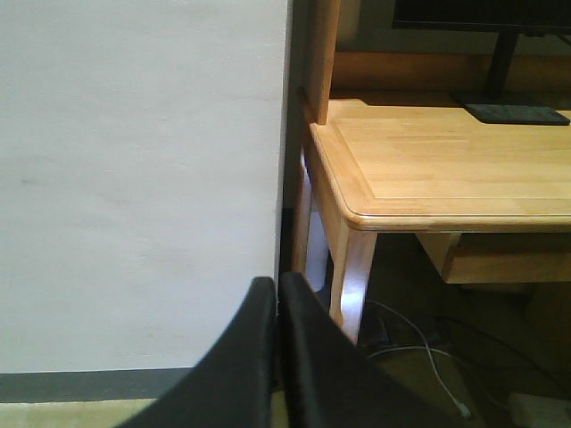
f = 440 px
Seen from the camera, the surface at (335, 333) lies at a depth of 8.7 cm.
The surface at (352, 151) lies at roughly 69.4 cm from the camera.
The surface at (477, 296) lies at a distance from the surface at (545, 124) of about 87.1 cm.
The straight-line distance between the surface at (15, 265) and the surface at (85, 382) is 37.3 cm.
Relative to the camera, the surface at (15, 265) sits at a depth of 88.4 cm.
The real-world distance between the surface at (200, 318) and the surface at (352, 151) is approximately 54.7 cm.
